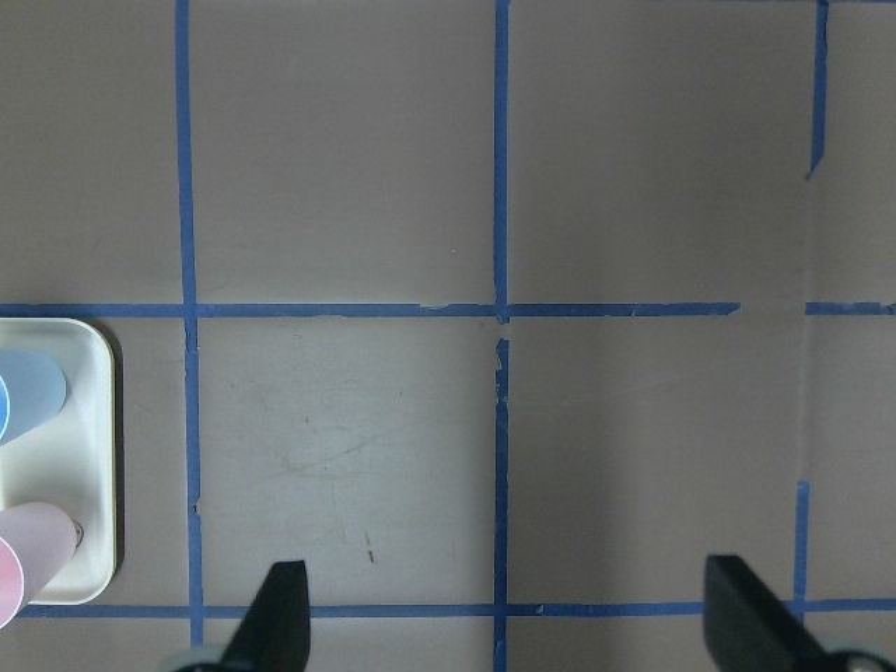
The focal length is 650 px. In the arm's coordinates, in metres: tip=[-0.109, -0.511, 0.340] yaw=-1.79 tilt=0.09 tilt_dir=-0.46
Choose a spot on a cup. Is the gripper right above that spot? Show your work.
Cup: pixel (32, 378)
Going straight down, the gripper lands at: (462, 402)
Gap right in the picture ≈ -0.302 m
Gap up in the picture ≈ 0.028 m
Picture right, in the arm's axes = (cos(yaw), sin(yaw)) = (cos(-1.79), sin(-1.79)) = (-0.217, -0.976)
Picture up, in the arm's axes = (-sin(yaw), cos(yaw)) = (0.976, -0.217)
Move = gap right * picture right + gap up * picture up = -0.302 * (-0.217, -0.976) + 0.028 * (0.976, -0.217) = (0.093, 0.289) m
Goal = tip + move = (-0.109, -0.511) + (0.093, 0.289) = (-0.016, -0.222) m
Length of the move = sqrt(0.093^2 + 0.289^2) = 0.304 m
Lined up (within 0.02 m)? 0.304 >= 0.02, so no
